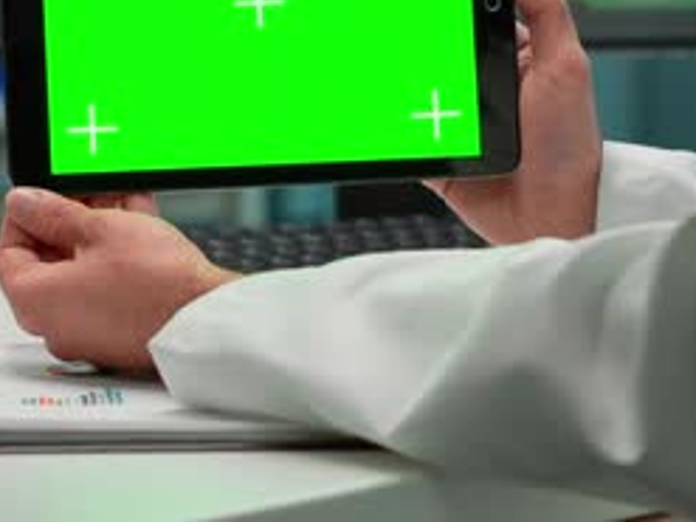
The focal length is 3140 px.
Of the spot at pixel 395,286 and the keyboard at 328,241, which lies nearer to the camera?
spot at pixel 395,286
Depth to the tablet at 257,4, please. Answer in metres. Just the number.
1.58
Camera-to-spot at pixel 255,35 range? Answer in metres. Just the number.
1.58
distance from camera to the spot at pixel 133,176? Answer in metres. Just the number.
1.57
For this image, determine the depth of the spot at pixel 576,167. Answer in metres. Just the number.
1.65
